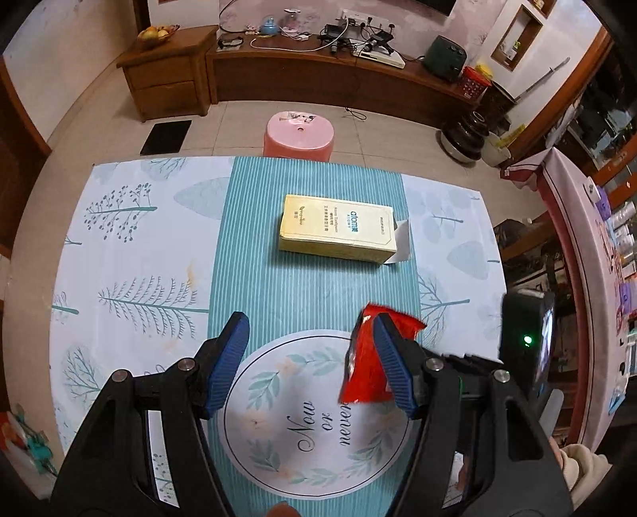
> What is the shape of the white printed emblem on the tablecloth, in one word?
Circular.
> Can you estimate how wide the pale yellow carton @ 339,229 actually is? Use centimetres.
6.2 centimetres
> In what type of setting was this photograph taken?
The photograph was taken in an indoor room with a tiled floor and wooden furniture.
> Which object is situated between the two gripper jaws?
A shiny red packet is situated between the two gripper jaws.
